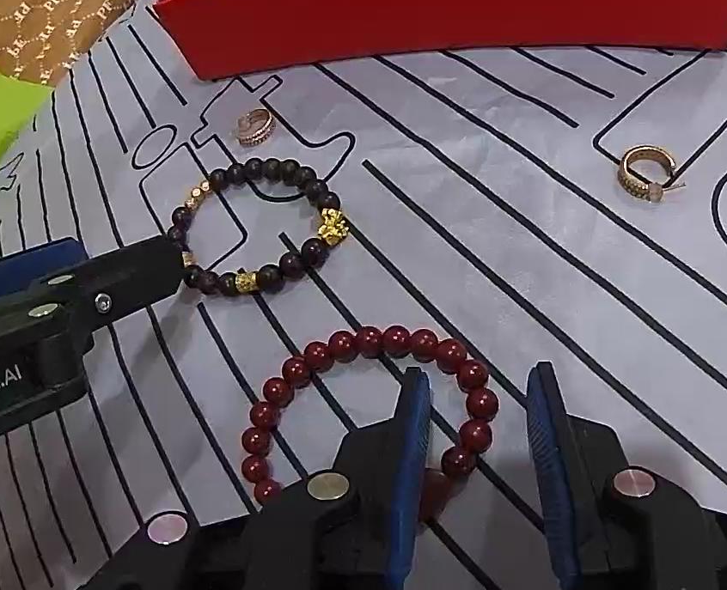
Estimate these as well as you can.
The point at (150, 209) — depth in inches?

8.2

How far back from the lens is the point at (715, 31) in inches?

5.5

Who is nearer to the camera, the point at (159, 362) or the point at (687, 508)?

point at (687, 508)

